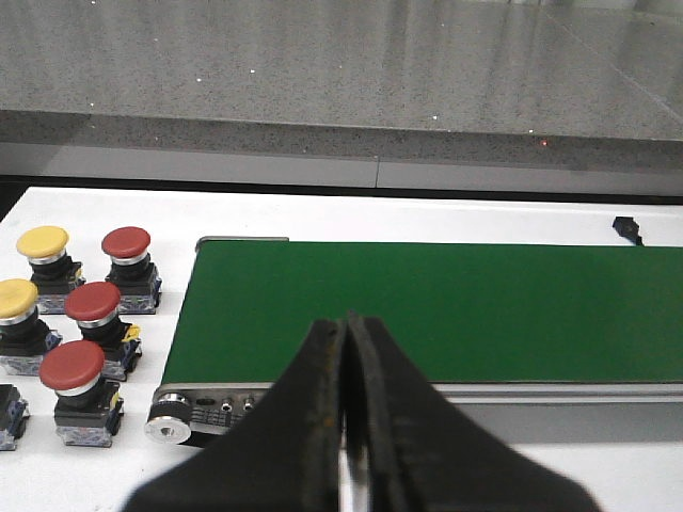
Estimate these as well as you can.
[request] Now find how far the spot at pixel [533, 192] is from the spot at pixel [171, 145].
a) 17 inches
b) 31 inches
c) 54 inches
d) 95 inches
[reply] a)
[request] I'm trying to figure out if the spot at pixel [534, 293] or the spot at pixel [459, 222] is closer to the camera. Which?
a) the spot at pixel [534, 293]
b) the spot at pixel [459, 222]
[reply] a)
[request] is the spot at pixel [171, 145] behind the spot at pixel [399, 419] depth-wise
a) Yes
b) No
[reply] a)
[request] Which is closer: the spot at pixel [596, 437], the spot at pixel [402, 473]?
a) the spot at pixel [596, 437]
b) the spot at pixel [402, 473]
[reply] b)
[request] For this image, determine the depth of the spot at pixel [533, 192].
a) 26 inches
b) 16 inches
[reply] a)
